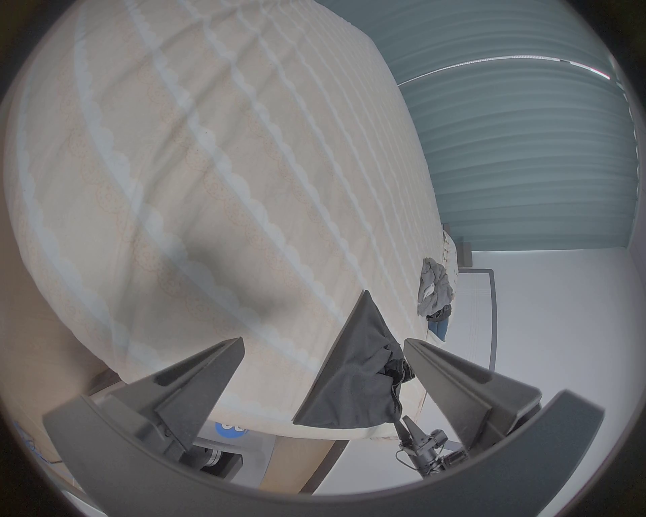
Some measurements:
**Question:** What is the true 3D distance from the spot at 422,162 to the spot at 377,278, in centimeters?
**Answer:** 89.8

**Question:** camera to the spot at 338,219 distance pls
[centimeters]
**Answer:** 24.3

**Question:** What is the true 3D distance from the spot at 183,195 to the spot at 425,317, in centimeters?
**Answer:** 91.7

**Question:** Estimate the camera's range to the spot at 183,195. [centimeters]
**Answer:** 10.5

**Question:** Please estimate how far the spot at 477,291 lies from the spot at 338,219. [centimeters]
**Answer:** 162.3

